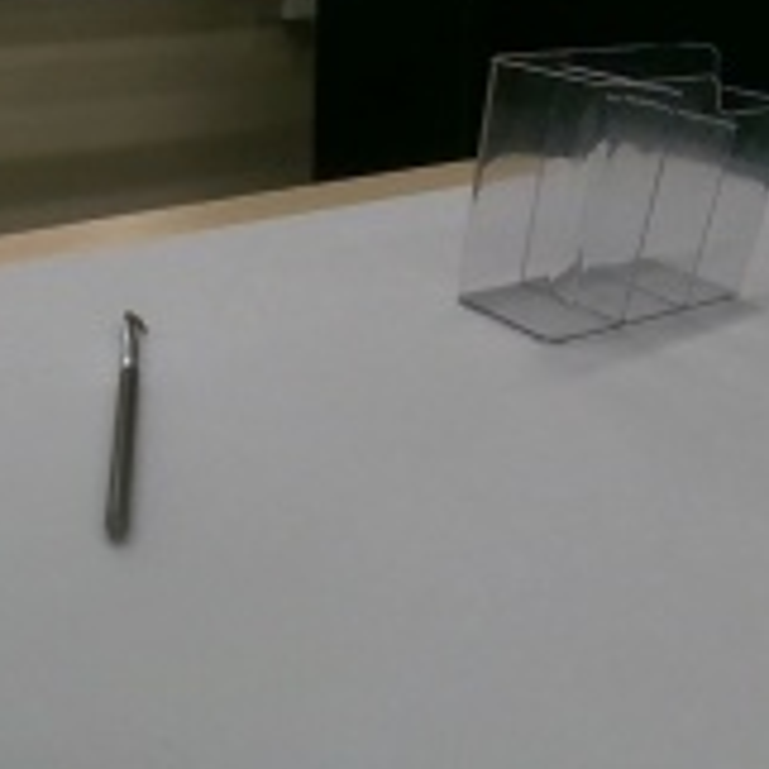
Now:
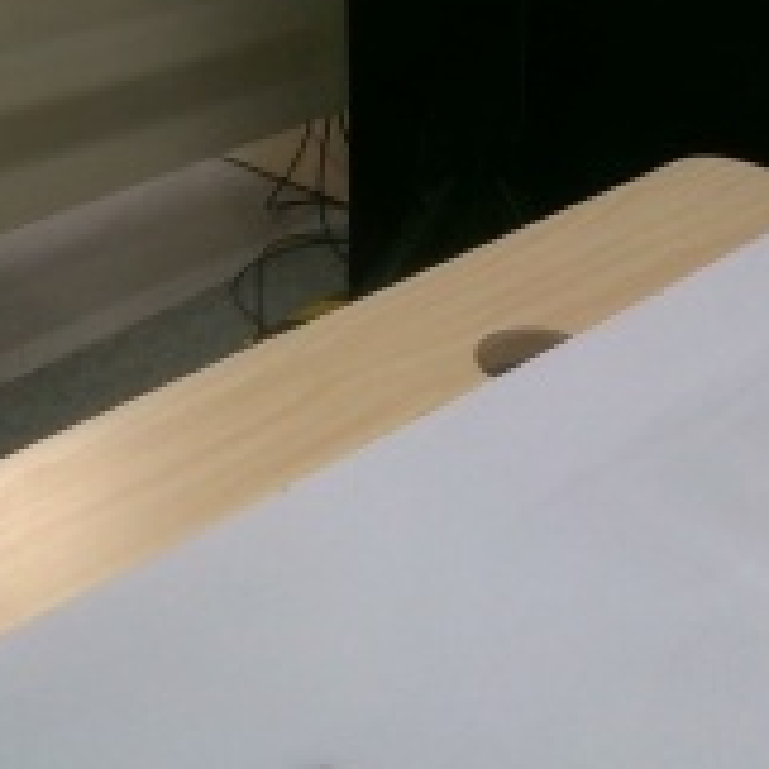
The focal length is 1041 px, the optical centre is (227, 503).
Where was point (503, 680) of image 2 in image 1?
[257, 309]
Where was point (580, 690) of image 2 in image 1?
[301, 315]
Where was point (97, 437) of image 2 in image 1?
[40, 237]
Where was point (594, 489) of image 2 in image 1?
[351, 255]
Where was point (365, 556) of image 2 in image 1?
[193, 266]
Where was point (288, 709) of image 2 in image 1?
[123, 308]
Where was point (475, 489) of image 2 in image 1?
[274, 250]
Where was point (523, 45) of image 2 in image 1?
[451, 128]
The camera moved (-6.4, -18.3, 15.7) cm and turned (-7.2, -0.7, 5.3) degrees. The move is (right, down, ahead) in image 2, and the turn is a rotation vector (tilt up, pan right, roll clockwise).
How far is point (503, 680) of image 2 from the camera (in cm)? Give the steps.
Same point in image 1: (257, 309)
Lens distortion: small
Corrected for the turn = (257, 309) rotated by (7.2, 0.7, -5.3) degrees = (246, 167)
Parallax in y = 167 - 680 = -513 px
Pixels from centre = 167 - 503 = -336 px
Depth = (focal length · move down - pixels from centre · move ahead) / parallax = (1041 · (-18.3) - (-336) · 15.7) / (-513) = (-19050.3 - (-5275.2)) / (-513) = -13775.1 / (-513) = 26.9 cm
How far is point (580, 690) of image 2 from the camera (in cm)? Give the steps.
Same point in image 1: (301, 315)
Lens distortion: small
Corrected for the turn = (301, 315) rotated by (7.2, 0.7, -5.3) degrees = (292, 169)
Parallax in y = 169 - 690 = -521 px
Pixels from centre = 169 - 503 = -334 px
Depth = (focal length · move down - pixels from centre · move ahead) / parallax = (1041 · (-18.3) - (-334) · 15.7) / (-521) = (-19050.3 - (-5243.8)) / (-521) = -13806.5 / (-521) = 26.5 cm
